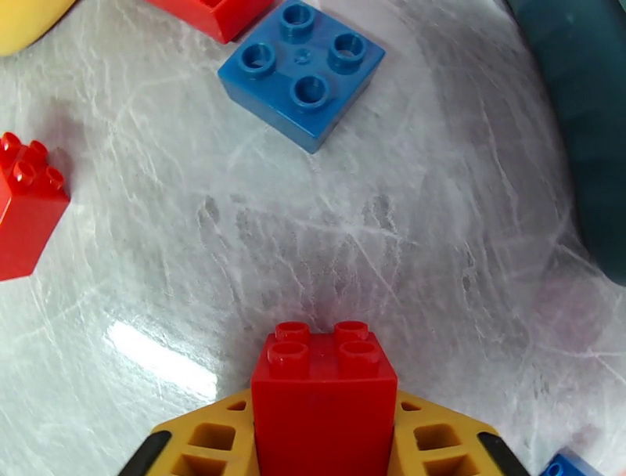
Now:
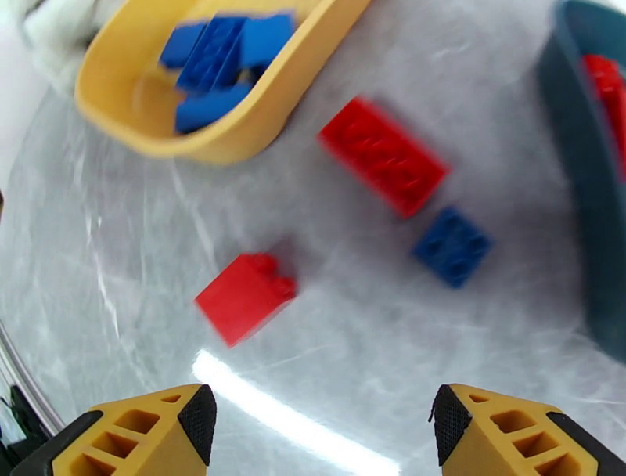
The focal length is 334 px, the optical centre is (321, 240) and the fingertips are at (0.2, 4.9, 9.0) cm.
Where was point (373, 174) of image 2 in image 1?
out of view
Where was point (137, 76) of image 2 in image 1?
out of view
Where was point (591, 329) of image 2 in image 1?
[583, 242]
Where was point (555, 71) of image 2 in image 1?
out of view
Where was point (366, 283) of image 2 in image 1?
[162, 158]
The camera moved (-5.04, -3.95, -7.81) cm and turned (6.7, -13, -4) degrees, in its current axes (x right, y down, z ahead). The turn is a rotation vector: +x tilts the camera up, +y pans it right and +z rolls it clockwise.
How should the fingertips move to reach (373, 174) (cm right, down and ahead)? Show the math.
Same point in image 1: out of view, so can't triangulate
Estimated depth: about 16.3 cm
Right of the camera = (x - centre x) * depth / focal length = (373 - 321) * 16.3 / 334 = 2.5 cm
Down from the camera = (y - centre y) * depth / focal length = (174 - 240) * 16.3 / 334 = -3.2 cm
Offset = (right, down, depth) - fingertips = (2.5, -3.2, 16.3) - (0.2, 4.9, 9.0) = (2.3, -8.1, 7.3) cm
Is that point where the fingertips would close? no
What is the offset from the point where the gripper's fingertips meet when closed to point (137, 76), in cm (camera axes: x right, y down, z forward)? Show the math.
Same point in image 1: out of view, so can't triangulate
Estimated depth: about 20.4 cm
Right of the camera: about -14.5 cm
Down from the camera: about -12.9 cm
Offset = (right, down, depth) - fingertips = (-14.5, -12.9, 20.4) - (0.2, 4.9, 9.0) = (-14.7, -17.8, 11.4) cm
Is that point where the fingertips would close? no
